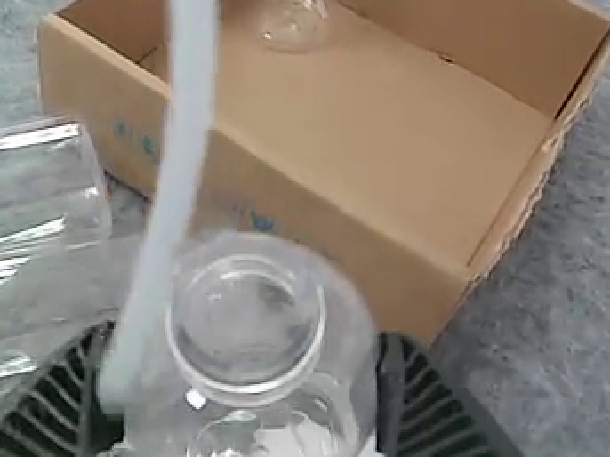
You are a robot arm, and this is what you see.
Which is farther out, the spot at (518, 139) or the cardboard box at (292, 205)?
spot at (518, 139)
